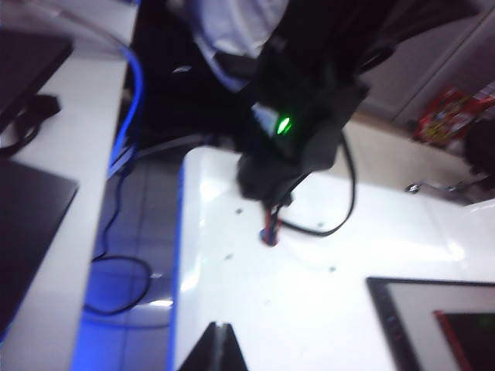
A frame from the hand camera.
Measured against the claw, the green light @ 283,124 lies right.
